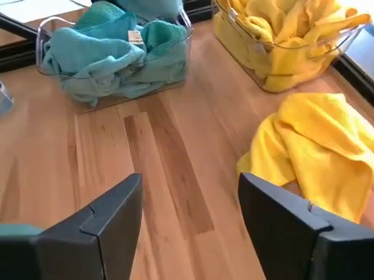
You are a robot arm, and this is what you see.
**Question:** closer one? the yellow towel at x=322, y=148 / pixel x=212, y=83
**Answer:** yellow towel at x=322, y=148

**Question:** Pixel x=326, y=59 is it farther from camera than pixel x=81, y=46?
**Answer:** yes

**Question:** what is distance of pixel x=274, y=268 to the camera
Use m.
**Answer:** 0.080

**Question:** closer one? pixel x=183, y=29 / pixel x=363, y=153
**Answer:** pixel x=363, y=153

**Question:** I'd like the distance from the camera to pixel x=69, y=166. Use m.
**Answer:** 0.399

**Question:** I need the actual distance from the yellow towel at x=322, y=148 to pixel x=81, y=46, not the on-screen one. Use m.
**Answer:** 0.386

